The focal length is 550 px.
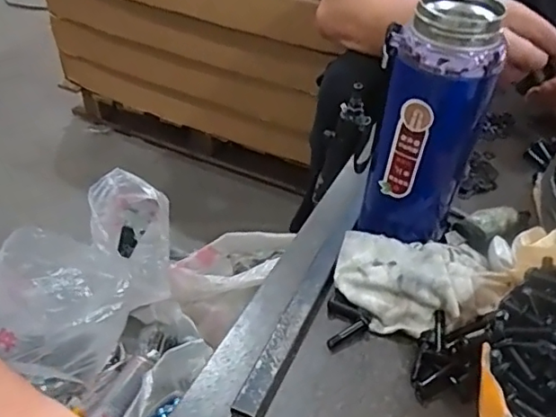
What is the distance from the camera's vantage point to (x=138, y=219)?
133.5 centimetres

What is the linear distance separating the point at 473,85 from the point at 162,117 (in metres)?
1.371

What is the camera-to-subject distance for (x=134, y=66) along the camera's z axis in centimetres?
160.8

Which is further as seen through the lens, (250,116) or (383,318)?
(250,116)

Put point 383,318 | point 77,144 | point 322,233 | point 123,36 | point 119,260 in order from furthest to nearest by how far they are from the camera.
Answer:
point 77,144 → point 123,36 → point 119,260 → point 322,233 → point 383,318

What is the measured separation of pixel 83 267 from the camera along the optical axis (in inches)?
41.15

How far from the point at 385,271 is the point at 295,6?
3.471 feet

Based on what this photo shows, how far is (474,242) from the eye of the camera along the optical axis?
53.2 centimetres

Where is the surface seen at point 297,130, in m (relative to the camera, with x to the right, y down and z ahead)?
(0.053, -0.206, 1.531)

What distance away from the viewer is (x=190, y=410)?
392 millimetres

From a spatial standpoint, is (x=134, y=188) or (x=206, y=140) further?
(x=206, y=140)

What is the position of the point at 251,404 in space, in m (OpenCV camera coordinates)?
(-0.019, 0.142, 0.385)

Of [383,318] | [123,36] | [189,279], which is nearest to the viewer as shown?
[383,318]

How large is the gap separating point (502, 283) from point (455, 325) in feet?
0.174

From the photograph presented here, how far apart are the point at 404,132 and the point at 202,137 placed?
129.2cm

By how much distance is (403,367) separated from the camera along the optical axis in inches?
16.94

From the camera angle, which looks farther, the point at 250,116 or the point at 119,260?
the point at 250,116

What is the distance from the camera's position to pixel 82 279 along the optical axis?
1.045 m

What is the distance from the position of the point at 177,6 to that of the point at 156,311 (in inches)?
31.29

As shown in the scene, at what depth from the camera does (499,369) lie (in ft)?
1.148

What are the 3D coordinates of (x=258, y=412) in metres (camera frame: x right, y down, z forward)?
(-0.014, 0.149, 0.387)

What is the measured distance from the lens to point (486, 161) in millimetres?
670

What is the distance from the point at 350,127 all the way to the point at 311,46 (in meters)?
0.737
